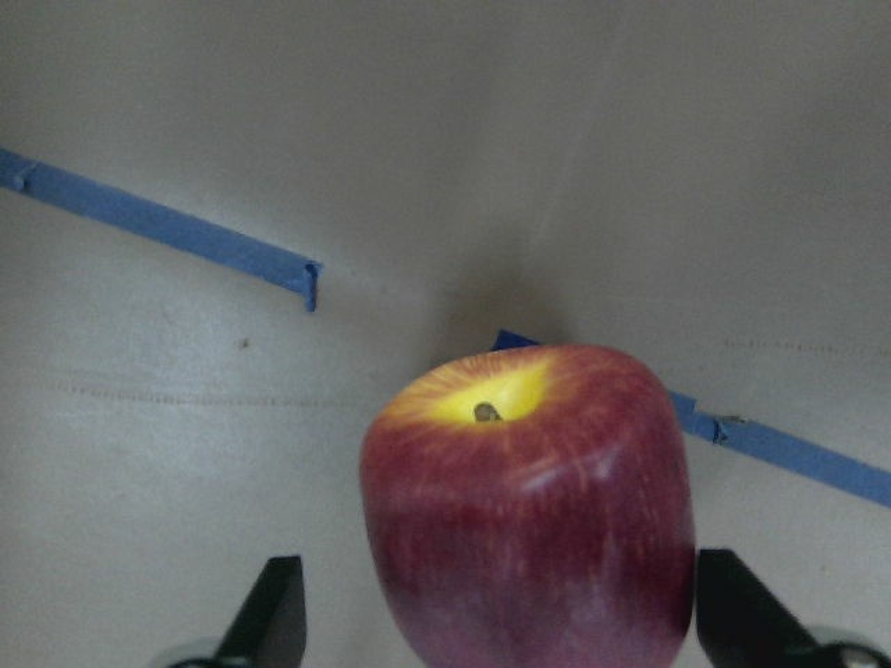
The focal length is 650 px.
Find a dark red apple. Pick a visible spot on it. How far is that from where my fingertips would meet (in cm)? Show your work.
Where the fingertips would meet: at (495, 567), depth ≈ 16.0 cm
Dark red apple: at (524, 472), depth ≈ 11.8 cm
Forward = object depth - fingertip depth = 11.8 - 16.0 = -4.2 cm
Right of the fingertips ≈ 0.2 cm
Down from the fingertips ≈ -3.2 cm
Distance = √(forward² + right² + down²) = √((-4.2)² + 0.2² + (-3.2)²) = 5.3 cm
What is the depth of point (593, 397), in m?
0.132
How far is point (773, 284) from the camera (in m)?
0.171
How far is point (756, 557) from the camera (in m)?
0.193
